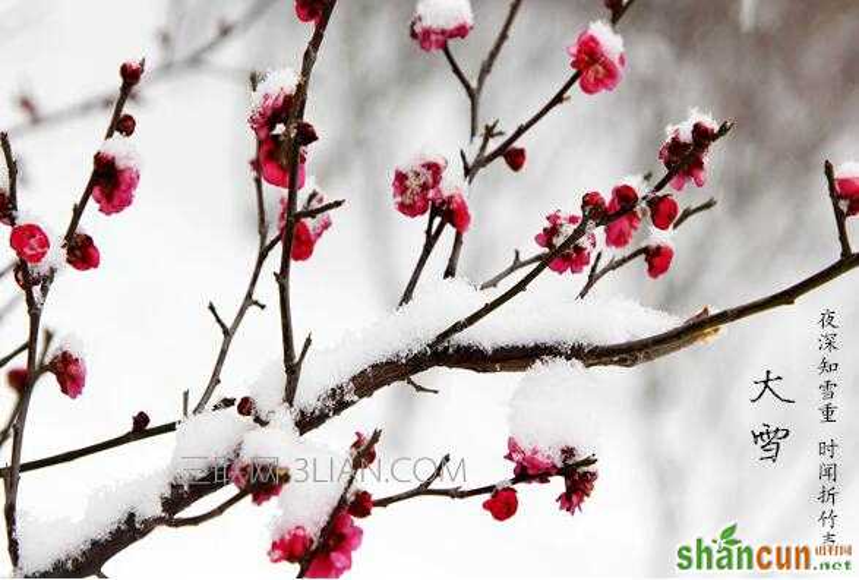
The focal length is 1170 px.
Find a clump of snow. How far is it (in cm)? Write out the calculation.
Position in the image: (488, 333)
Endpoints: (250, 388), (675, 318)
Size in pixels = sqrt((675 - 250)**2 + (388 - 318)**2) = 431 px
Physical size ~ 18.2 cm
Distance from the camera = focal length * physical size / size in pixels = 1170 * 18.2 / 431 = 49.4 cm
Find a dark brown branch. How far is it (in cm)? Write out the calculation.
Position in the image: (562, 249)
Endpoints: (430, 346), (729, 126)
Size in pixels = sqrt((729 - 430)**2 + (346 - 126)**2) = 371 px
Physical size ~ 14.8 cm
Distance from the camera = focal length * physical size / size in pixels = 1170 * 14.8 / 371 = 46.7 cm
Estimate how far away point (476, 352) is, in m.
0.48
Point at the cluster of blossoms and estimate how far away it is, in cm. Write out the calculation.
Position in the image: (103, 191)
Endpoints: (21, 281), (141, 65)
Size in pixels = sqrt((141 - 21)**2 + (281 - 65)**2) = 247 px
Physical size ~ 10.2 cm
Distance from the camera = focal length * physical size / size in pixels = 1170 * 10.2 / 247 = 48.3 cm
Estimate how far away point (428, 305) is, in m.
0.51
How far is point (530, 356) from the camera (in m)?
0.48
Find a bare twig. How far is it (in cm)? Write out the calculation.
Position in the image: (246, 300)
Endpoints: (199, 412), (258, 175)
Size in pixels = sqrt((258 - 199)**2 + (412 - 175)**2) = 244 px
Physical size ~ 10.4 cm
Distance from the camera = focal length * physical size / size in pixels = 1170 * 10.4 / 244 = 49.9 cm
